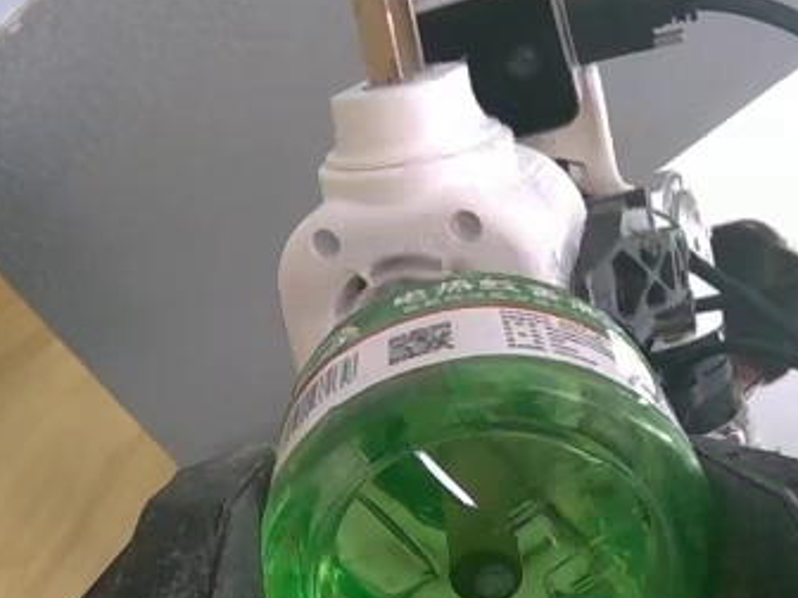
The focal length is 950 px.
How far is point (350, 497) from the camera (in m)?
0.09
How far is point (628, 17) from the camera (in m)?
0.23
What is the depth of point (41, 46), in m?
0.70
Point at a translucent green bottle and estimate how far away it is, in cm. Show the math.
Location: (485, 535)
Edge pixels: (269, 506), (708, 506)
Span in pixels = 708 − 269 = 439 px
Physical span ≈ 4.1 cm
Distance = focal length × physical span ÷ span in pixels = 950 × 4.1 ÷ 439 = 8.9 cm
